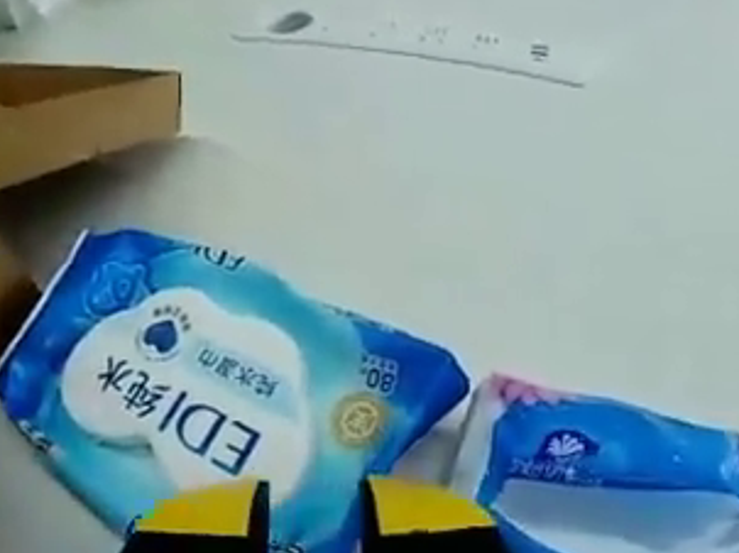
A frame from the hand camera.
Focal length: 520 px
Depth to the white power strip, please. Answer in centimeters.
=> Close to 33.6 cm.
